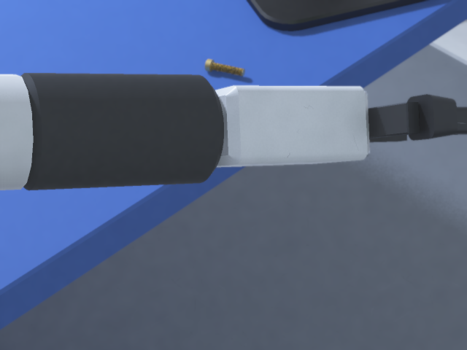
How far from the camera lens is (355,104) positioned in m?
0.40

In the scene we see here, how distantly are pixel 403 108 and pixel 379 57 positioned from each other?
38.8cm

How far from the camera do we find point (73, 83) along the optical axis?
35.5cm

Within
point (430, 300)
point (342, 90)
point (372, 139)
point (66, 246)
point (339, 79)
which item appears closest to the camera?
point (342, 90)

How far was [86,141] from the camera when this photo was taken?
35.0 centimetres

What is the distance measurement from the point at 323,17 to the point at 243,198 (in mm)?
1141

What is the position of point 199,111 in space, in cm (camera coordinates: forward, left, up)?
(36.9, 1.3, 2.4)

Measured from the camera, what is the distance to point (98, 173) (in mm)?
359

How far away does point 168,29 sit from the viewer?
78.6cm

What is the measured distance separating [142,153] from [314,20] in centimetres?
44.0

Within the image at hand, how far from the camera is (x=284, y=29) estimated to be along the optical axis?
77.6cm

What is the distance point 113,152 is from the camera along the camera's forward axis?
355mm

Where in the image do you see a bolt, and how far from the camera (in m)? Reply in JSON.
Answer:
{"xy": [223, 68], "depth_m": 0.733}

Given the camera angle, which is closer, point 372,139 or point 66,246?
point 372,139

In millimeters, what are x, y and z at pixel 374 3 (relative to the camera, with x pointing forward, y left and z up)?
(788, -113, 137)

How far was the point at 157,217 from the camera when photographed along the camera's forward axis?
65.4 cm

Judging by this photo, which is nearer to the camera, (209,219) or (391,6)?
(391,6)

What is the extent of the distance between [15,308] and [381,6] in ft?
1.26
